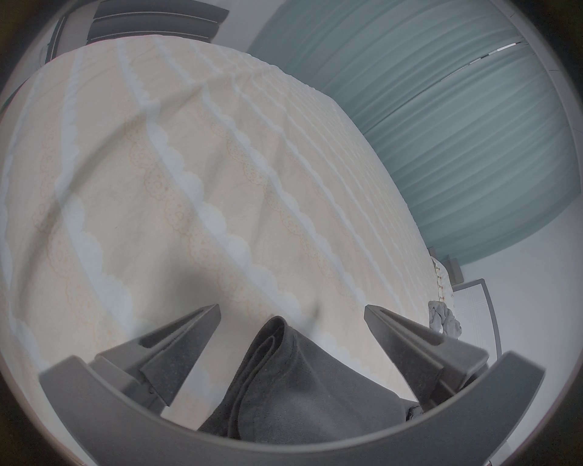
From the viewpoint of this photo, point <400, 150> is 40.7in away.
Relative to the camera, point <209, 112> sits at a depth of 4.9in.
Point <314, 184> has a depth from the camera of 7.8in.
